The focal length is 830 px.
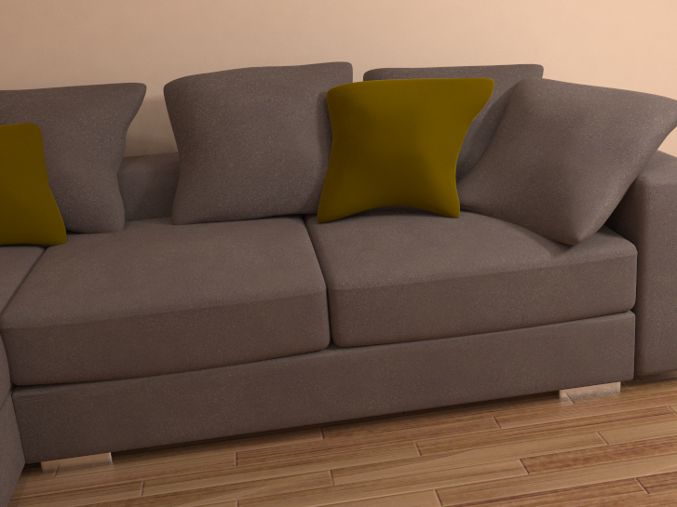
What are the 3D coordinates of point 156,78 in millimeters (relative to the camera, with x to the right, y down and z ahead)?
(-820, -791, 3702)

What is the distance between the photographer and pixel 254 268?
8.77ft

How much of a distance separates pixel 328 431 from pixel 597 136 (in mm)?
1325

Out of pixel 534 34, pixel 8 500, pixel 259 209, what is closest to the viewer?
pixel 8 500

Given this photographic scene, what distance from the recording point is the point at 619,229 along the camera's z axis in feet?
9.26

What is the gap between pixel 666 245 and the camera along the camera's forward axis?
2687 millimetres

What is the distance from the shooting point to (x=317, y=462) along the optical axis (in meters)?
2.61

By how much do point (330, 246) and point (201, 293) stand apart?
52cm

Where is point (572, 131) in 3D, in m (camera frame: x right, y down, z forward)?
(0.79, -0.41, 2.77)

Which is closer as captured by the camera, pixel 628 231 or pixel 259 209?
pixel 628 231

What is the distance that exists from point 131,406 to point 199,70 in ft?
5.63

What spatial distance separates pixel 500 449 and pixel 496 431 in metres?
0.11

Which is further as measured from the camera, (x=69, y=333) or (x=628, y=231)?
(x=628, y=231)

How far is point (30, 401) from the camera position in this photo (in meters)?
2.56

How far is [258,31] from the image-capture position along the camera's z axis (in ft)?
12.1

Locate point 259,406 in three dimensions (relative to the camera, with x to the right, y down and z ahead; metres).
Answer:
(-0.25, 0.49, 2.67)

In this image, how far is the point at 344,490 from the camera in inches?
96.9

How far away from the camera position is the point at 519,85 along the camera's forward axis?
10.4 feet

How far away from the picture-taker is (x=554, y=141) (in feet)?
9.22

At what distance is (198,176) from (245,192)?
0.66 ft

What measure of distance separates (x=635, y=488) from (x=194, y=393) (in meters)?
1.34

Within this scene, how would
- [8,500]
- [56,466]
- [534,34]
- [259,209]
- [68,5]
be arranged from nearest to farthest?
[8,500]
[56,466]
[259,209]
[68,5]
[534,34]

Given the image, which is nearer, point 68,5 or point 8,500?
point 8,500
